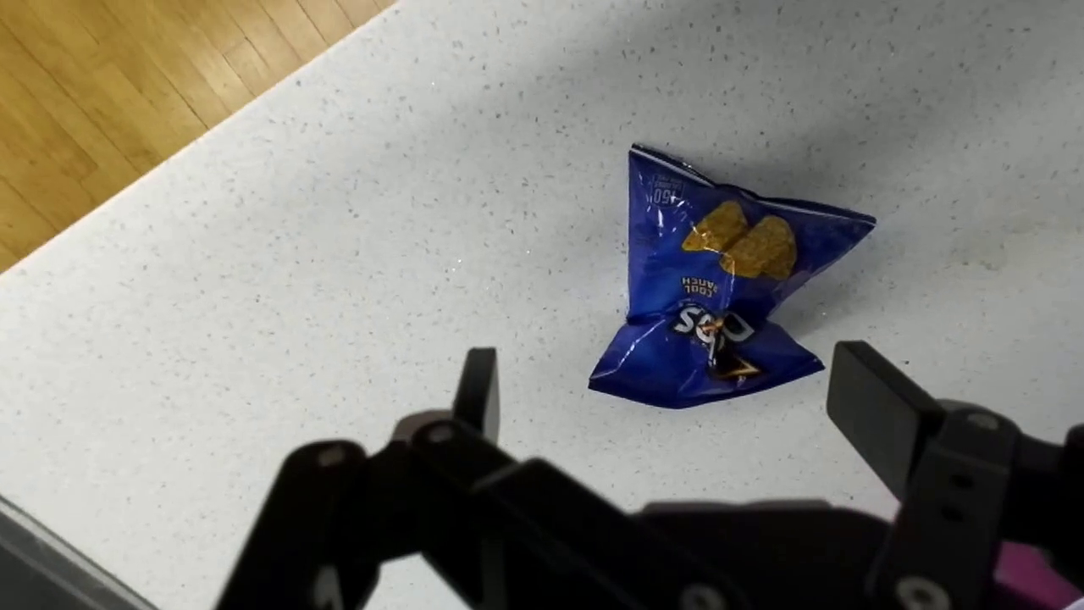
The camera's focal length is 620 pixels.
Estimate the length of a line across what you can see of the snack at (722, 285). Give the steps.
Physical span ≈ 12.6 cm
Opposite edges: (685, 406), (751, 192)
Apparent span = √((751 - 685)² + (406 - 192)²) = 224 px
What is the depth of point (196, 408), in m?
0.420
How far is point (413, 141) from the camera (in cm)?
33.9
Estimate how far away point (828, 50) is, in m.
0.323
